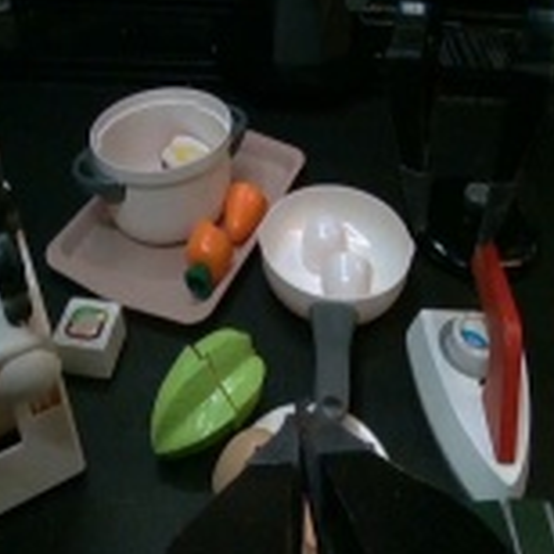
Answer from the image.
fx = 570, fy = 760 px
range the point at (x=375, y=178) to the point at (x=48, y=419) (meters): 0.366
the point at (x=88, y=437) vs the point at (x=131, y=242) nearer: point at (x=88, y=437)
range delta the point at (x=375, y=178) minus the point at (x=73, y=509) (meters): 0.236
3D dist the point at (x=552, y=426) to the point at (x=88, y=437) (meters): 0.317
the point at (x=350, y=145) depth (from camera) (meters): 0.614
